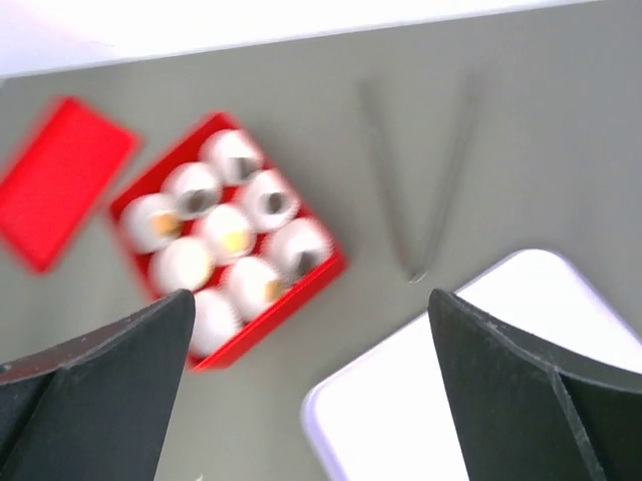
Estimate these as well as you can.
to avoid bumping into the paper cup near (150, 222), should the gripper go left or right? Answer: right
Is the red box near (186, 152) to the right or left of the gripper in the image? Answer: left
